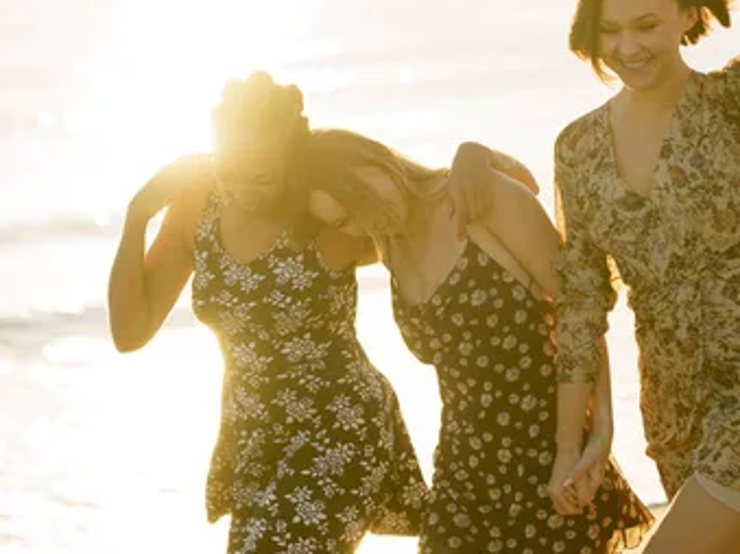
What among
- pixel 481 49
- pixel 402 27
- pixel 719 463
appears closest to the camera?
pixel 719 463

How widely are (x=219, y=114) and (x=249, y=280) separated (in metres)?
0.41

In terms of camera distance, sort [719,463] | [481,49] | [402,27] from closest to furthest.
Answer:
[719,463]
[481,49]
[402,27]

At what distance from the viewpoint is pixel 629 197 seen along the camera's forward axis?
4.82 m

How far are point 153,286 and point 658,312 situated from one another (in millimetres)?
1339

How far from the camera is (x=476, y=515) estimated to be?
5.00m

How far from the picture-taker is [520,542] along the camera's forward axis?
16.3ft

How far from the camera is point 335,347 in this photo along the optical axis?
5.23 meters

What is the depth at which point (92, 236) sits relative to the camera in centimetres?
2283

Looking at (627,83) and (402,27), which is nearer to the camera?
(627,83)

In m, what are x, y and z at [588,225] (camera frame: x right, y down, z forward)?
(0.50, -0.12, 4.90)

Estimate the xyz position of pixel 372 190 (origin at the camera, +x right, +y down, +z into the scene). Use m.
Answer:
(0.01, -0.20, 5.08)

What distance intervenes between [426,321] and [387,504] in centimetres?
54

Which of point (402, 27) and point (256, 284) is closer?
point (256, 284)

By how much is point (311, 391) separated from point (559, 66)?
151 feet

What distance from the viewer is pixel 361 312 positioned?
49.9ft

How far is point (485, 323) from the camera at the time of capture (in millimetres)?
5004

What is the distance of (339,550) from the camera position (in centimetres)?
511

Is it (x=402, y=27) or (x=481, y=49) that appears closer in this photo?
(x=481, y=49)

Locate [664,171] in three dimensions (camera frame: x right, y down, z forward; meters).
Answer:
(0.66, -0.24, 4.80)

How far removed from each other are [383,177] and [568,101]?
114 ft

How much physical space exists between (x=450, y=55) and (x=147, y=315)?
53.4m

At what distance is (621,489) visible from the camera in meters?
5.07
